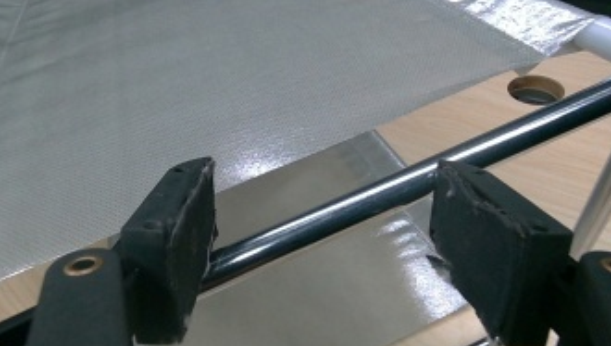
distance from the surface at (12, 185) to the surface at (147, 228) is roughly 11.2 cm
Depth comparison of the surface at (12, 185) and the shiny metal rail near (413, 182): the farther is the surface at (12, 185).
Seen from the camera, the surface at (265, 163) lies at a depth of 12.4 cm.
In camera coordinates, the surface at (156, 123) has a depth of 16.4 cm.
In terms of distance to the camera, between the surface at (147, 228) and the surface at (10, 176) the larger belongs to the surface at (10, 176).
